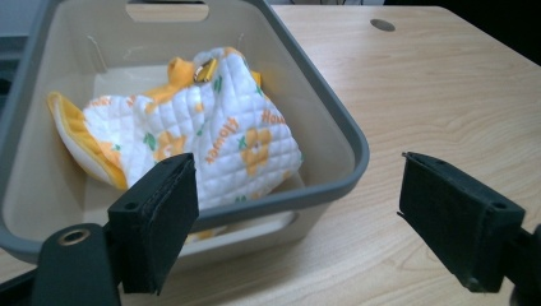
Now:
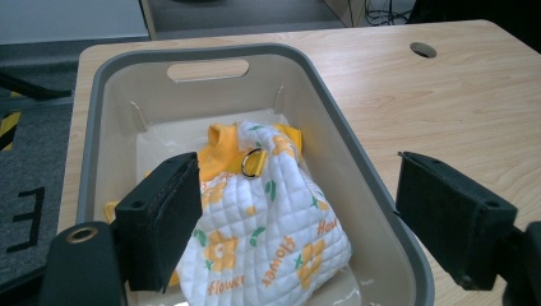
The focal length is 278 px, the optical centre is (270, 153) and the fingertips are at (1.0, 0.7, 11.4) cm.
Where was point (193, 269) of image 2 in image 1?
[140, 169]
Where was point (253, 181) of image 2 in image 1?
[203, 86]
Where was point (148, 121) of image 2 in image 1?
[108, 63]
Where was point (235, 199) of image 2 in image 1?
[184, 99]
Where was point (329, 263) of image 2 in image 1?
[278, 160]
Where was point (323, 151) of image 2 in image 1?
[283, 90]
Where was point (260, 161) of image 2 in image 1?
[211, 68]
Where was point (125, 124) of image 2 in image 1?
[83, 62]
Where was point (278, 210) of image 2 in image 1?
[223, 97]
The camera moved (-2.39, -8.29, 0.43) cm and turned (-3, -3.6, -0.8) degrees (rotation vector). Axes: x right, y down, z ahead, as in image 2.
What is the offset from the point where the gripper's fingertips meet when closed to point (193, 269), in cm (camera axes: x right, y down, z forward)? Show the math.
Same point in image 1: (140, 169)
Lens distortion: small
Corrected for the turn = (140, 169) rotated by (3, 3.6, 0.8) degrees = (161, 153)
Disparity in y = 153 − 269 = -116 px
Pixels from centre = 153 − 153 = 0 px
Depth = (focal length × move down − pixels from centre × move ahead) ÷ disparity = (278 × (-8.29) − 0 × 0.43) ÷ (-116) = (-2304.62 − 0) ÷ (-116) = -2304.62 ÷ (-116) = 19.9 cm
Right of the camera ≈ -5.6 cm
Down from the camera ≈ 8.4 cm
Offset = (right, down, depth) − fingertips = (-5.6, 8.4, 19.9) − (1.0, 0.7, 11.4) = (-6.6, 7.7, 8.5) cm
Between the fingers? no
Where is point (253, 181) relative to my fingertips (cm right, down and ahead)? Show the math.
Same point in image 1: (203, 86)
Lens distortion: small
Corrected for the turn = (203, 86) rotated by (3, 3.6, 0.8) degrees = (221, 71)
Disparity in y = 71 − 181 = -110 px
Pixels from centre = 71 − 153 = -82 px
Depth = (focal length × move down − pixels from centre × move ahead) ÷ disparity = (278 × (-8.29) − (-82) × 0.43) ÷ (-110) = (-2304.62 − (-35.26)) ÷ (-110) = -2269.36 ÷ (-110) = 20.6 cm
Right of the camera = (x − centre x) × depth ÷ focal length = (253 − 270) × 20.6 ÷ 278 = -1.3 cm
Down from the camera = (y − centre y) × depth ÷ focal length = (181 − 153) × 20.6 ÷ 278 = 2.1 cm
Offset = (right, down, depth) − fingertips = (-1.3, 2.1, 20.6) − (1.0, 0.7, 11.4) = (-2.3, 1.4, 9.2) cm
Between the fingers? no
